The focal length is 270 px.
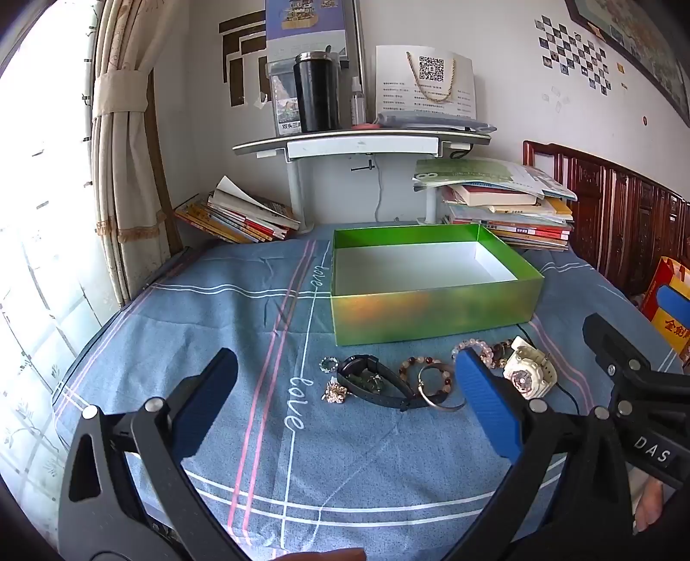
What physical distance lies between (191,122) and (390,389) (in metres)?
0.825

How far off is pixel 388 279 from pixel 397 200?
1.179 ft

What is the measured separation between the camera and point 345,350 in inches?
12.10

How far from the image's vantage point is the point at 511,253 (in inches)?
13.78

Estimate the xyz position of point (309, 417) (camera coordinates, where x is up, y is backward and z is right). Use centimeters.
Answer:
(-13.9, -22.7, -3.4)

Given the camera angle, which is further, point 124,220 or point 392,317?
point 124,220

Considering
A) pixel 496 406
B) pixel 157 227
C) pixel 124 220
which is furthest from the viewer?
pixel 157 227

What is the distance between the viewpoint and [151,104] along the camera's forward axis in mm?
395

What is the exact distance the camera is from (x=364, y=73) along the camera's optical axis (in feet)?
1.724

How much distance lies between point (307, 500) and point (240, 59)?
35.03 inches

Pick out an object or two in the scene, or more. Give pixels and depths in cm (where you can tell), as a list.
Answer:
- curtain [124, 172]
- white shelf [362, 143]: 38.1 cm
- open green box [431, 310]: 28.7 cm
- gold brooch [336, 393]: 24.5 cm
- metal bangle [435, 394]
- cream watch [527, 373]: 20.2 cm

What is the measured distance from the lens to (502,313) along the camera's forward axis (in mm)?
295

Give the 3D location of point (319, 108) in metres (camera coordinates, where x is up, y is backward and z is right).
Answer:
(0.287, -0.398, -0.044)

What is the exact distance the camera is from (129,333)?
331 mm

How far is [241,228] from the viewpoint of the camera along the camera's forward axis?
23.30 inches

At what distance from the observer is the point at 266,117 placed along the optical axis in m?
0.601

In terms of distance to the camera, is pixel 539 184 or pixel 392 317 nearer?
pixel 392 317

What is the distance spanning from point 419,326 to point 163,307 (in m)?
0.432
